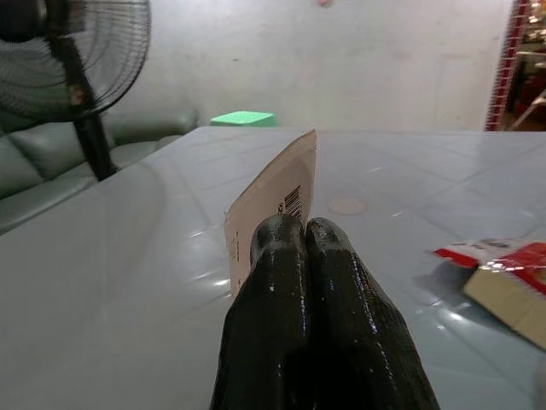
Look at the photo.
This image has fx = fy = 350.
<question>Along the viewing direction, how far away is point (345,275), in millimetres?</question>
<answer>It's about 69 millimetres away.</answer>
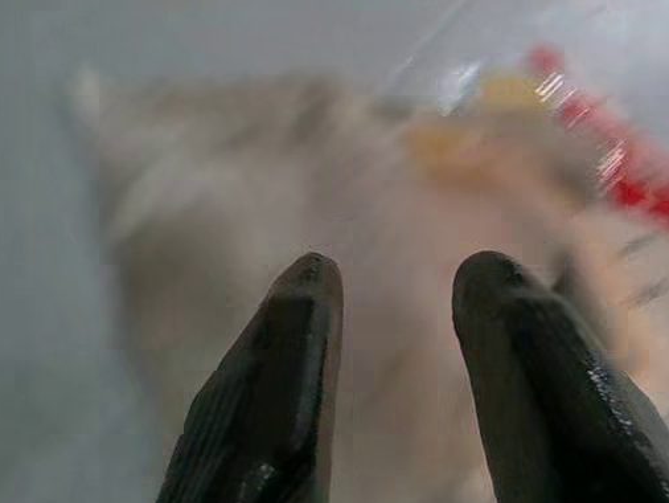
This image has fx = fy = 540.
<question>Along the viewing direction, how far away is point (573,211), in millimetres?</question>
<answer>It's about 194 millimetres away.</answer>
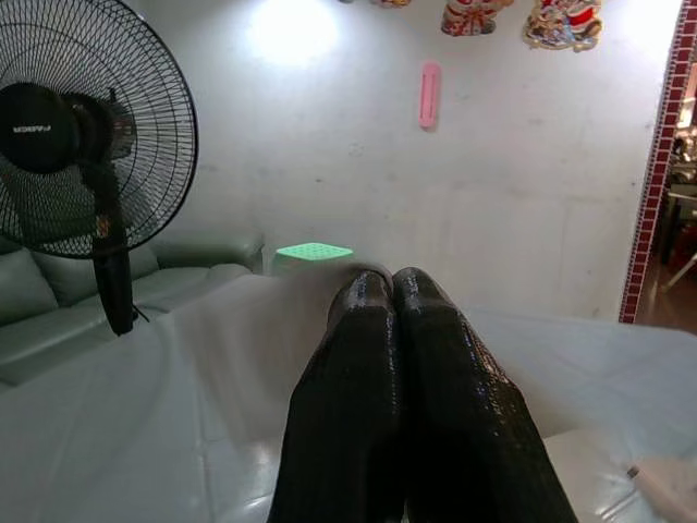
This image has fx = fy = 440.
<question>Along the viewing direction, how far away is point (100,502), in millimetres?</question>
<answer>It's about 327 millimetres away.</answer>
